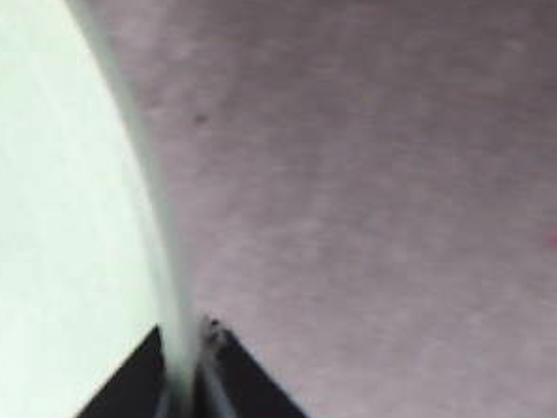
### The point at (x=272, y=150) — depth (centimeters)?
about 38.1 cm

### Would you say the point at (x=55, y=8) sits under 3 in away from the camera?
no

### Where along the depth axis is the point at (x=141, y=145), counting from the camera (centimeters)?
about 11.9 cm

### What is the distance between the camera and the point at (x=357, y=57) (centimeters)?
about 37.5 cm

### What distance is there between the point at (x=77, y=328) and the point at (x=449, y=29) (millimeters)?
about 260 mm

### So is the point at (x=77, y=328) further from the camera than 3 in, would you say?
yes

